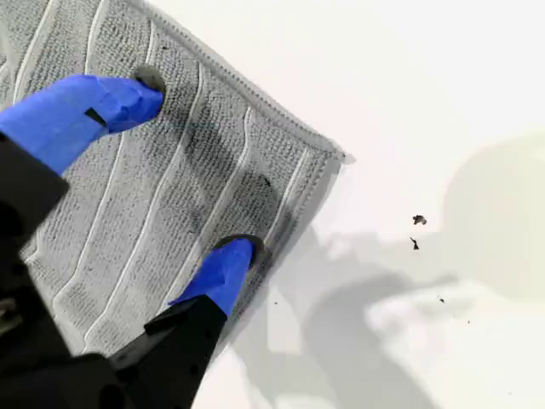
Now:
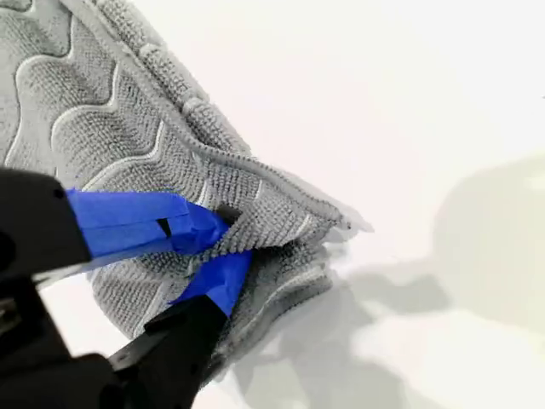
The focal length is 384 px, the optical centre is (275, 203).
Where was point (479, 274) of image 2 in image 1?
out of view
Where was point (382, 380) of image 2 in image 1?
out of view
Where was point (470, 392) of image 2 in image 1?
out of view
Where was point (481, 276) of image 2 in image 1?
out of view
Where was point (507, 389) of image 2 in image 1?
out of view
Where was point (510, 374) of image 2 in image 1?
out of view
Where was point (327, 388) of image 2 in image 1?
out of view
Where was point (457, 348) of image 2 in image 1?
out of view
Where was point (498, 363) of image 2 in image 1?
out of view
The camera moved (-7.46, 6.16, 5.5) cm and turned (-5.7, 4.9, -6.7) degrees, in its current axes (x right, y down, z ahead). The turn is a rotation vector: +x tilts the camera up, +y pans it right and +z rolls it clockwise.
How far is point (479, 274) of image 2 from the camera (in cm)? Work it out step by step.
Match in image 1: out of view, so can't triangulate
Depth ≈ 13.4 cm
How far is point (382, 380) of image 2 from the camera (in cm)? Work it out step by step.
Match in image 1: out of view, so can't triangulate
Depth ≈ 16.0 cm
